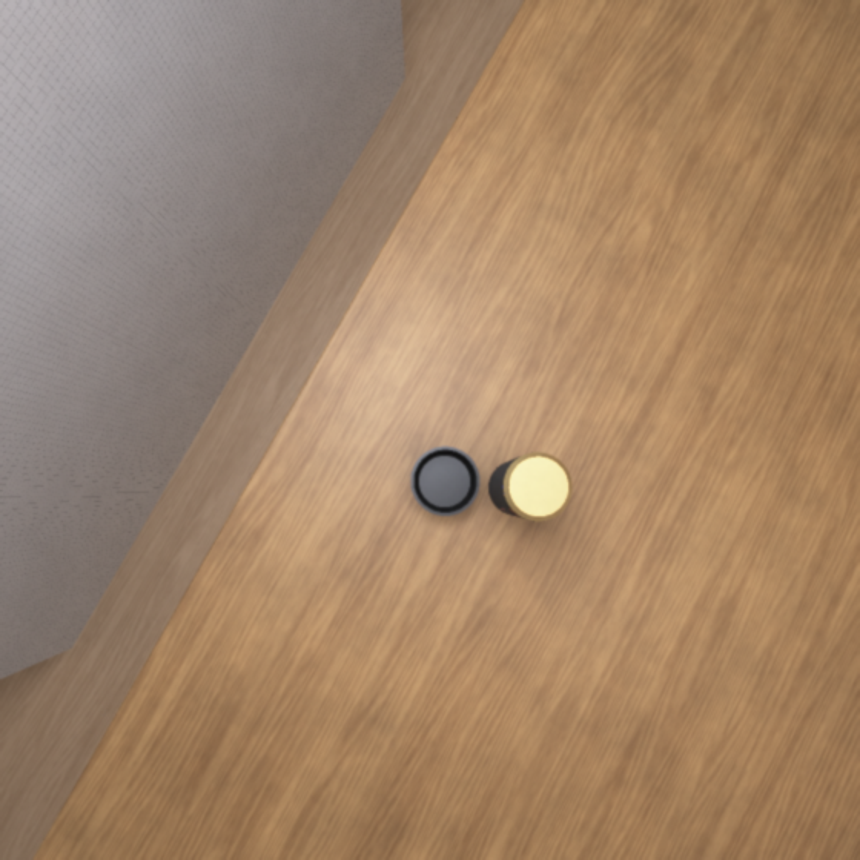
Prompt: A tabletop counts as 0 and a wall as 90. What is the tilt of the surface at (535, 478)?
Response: ~0 deg

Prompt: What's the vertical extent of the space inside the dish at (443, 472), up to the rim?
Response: ~21 mm

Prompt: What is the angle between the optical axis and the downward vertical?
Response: ~6 deg

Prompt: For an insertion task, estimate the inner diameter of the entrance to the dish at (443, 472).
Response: ~59 mm

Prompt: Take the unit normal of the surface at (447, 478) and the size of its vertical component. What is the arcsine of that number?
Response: ~90 deg

